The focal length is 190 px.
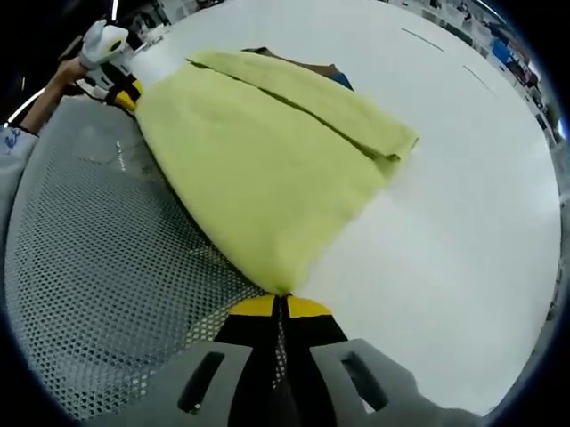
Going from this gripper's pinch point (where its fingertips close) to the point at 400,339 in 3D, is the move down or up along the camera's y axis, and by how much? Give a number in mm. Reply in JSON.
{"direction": "down", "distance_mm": 31}

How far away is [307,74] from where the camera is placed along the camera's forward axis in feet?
0.489

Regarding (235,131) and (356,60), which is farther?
(356,60)

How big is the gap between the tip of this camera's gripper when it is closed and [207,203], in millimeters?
91

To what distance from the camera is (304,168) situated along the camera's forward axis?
125 millimetres

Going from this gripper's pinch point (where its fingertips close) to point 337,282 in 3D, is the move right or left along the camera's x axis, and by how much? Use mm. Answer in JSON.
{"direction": "right", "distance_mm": 24}

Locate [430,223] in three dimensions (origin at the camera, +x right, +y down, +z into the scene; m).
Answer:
(0.110, 0.007, 0.107)

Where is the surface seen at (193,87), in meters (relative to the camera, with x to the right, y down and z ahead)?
(-0.111, -0.161, 0.181)

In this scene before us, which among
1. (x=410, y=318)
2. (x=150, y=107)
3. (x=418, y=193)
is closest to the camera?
(x=410, y=318)

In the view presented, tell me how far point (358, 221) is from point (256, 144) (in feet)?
0.304

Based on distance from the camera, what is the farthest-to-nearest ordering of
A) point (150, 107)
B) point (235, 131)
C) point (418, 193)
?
1. point (150, 107)
2. point (235, 131)
3. point (418, 193)

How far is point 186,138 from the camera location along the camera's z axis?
0.152 metres

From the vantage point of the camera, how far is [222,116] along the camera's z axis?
15.2 cm

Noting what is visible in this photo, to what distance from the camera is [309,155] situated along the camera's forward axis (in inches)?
5.03

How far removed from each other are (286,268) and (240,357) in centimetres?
6.1

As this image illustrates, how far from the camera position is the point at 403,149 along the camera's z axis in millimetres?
114

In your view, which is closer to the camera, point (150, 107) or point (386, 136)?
point (386, 136)

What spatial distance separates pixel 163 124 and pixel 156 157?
0.150 ft

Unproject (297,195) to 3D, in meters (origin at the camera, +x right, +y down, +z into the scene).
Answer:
(0.011, -0.012, 0.120)

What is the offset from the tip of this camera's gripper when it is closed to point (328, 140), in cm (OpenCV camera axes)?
(2.4, -11.0, 0.3)

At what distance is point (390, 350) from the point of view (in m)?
0.088

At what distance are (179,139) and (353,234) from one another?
172 mm

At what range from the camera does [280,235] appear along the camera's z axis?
11.3 centimetres

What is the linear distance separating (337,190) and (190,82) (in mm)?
242

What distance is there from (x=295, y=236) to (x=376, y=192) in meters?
0.064

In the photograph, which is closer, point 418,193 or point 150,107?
point 418,193

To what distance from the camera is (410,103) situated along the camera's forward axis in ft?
0.450
